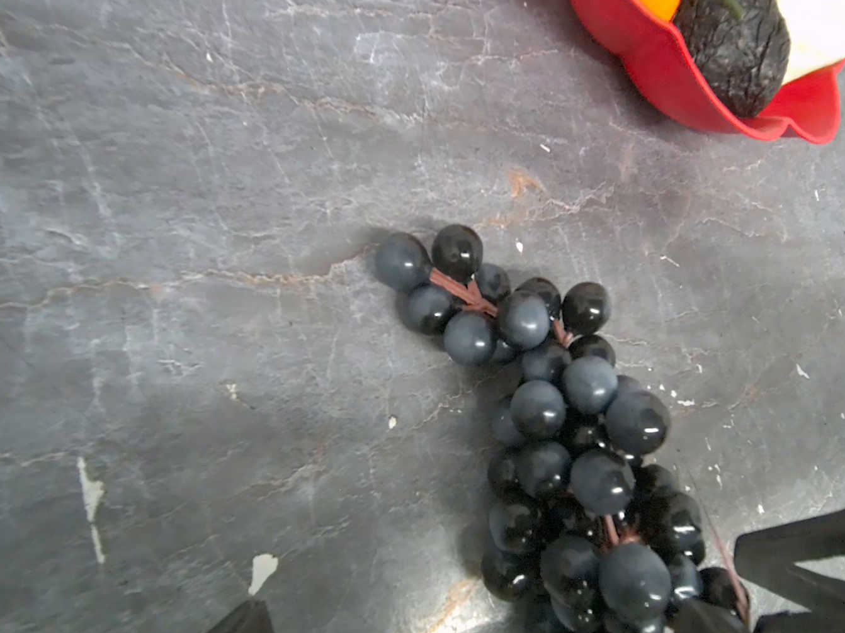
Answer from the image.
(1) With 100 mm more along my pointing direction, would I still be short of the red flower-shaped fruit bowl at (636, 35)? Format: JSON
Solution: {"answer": true}
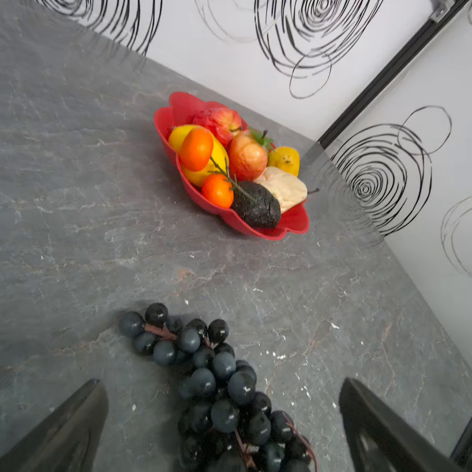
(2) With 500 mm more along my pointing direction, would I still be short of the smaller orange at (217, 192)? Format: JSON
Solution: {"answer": false}
